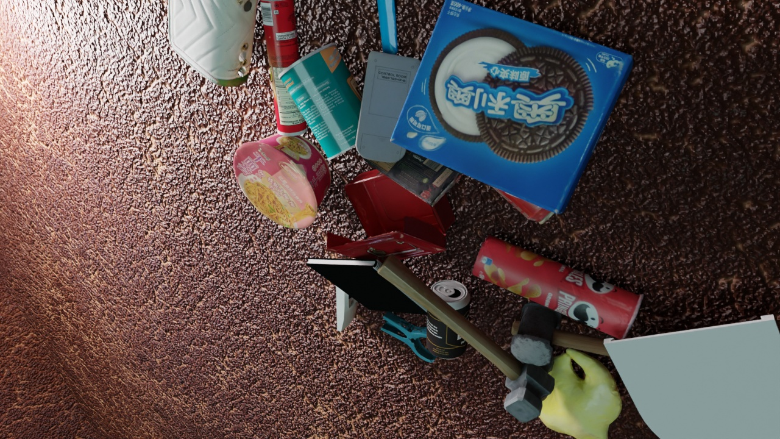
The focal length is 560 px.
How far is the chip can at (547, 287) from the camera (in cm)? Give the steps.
Edge pixels: (477, 256), (635, 319)
Real span across the line of sight ≈ 24.9 cm
Span in pixels = √((635 - 477)² + (319 - 256)²) = 170 px
Distance from the camera = focal length × real span / span in pixels = 560 × 24.9 / 170 = 82.0 cm
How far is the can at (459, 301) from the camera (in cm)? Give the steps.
Edge pixels: (451, 279), (444, 358)
Real span across the line of sight ≈ 13.6 cm
Span in pixels = √((451 - 444)² + (358 - 279)²) = 79 px
Distance from the camera = focal length × real span / span in pixels = 560 × 13.6 / 79 = 96.4 cm
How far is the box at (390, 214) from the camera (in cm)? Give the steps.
Edge pixels: (326, 236), (445, 236)
Real span across the line of sight ≈ 19.0 cm
Span in pixels = 445 - 326 = 119 px
Distance from the camera = focal length × real span / span in pixels = 560 × 19.0 / 119 = 89.4 cm
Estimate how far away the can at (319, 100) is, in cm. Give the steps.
Edge pixels: (303, 56), (354, 146)
Real span across the line of sight ≈ 15.7 cm
Span in pixels = √((354 - 303)² + (146 - 56)²) = 103 px
Distance from the camera = focal length × real span / span in pixels = 560 × 15.7 / 103 = 85.4 cm
